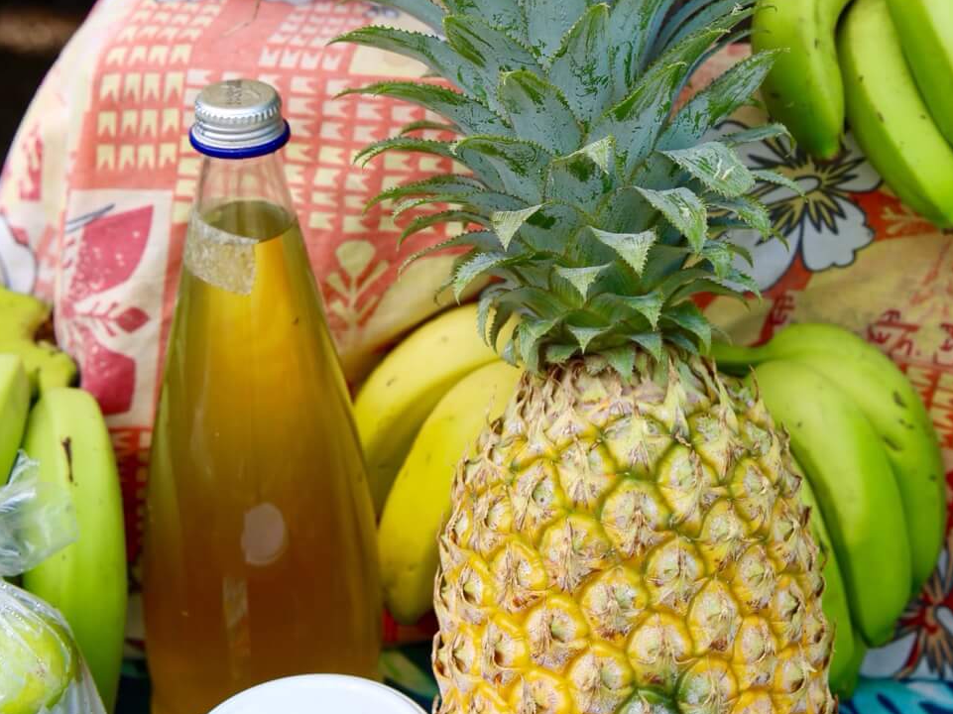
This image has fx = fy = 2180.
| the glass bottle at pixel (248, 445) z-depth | 76.1 centimeters |
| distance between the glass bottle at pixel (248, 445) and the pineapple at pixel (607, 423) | 15.4 centimeters |
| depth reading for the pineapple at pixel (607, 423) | 67.5 centimeters |
